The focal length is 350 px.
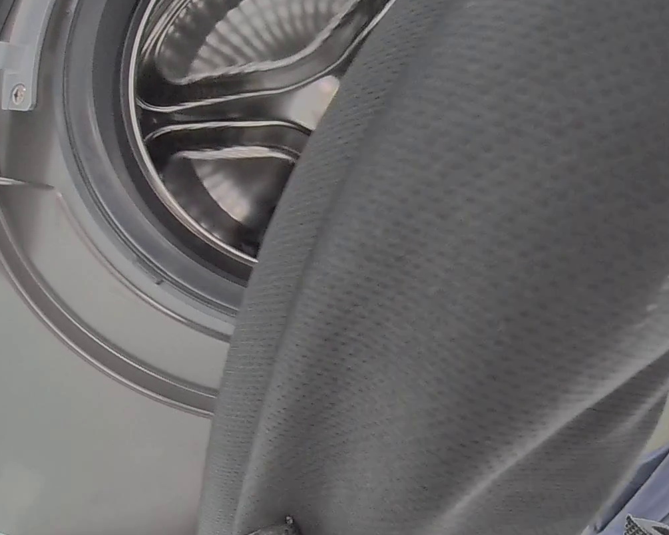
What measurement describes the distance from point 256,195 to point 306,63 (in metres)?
0.175

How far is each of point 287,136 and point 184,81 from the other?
15.7cm

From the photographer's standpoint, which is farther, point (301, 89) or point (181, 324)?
point (301, 89)

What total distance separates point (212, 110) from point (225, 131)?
1.31 inches

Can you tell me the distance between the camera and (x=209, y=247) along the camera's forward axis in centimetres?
26.1

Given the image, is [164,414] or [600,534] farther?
[600,534]

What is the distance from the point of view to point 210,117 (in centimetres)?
45.3

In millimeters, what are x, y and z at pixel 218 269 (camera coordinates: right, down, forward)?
(-77, 0, 240)

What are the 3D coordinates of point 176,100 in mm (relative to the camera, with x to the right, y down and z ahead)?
(-211, -216, 444)

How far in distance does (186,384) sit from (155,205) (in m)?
0.119

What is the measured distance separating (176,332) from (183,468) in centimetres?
11.4

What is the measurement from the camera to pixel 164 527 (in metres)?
0.257

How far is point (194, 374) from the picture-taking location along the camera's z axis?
0.222 meters

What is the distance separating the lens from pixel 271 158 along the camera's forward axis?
1.538 ft

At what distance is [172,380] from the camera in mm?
221

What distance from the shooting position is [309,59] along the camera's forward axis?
0.426m

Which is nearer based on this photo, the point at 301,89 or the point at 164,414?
the point at 164,414

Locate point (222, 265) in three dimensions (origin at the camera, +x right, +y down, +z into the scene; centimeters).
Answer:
(-8.0, -0.3, 25.5)

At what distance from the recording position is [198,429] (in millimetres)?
229

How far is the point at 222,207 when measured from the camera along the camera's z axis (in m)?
0.475

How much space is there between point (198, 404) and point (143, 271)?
0.304 ft
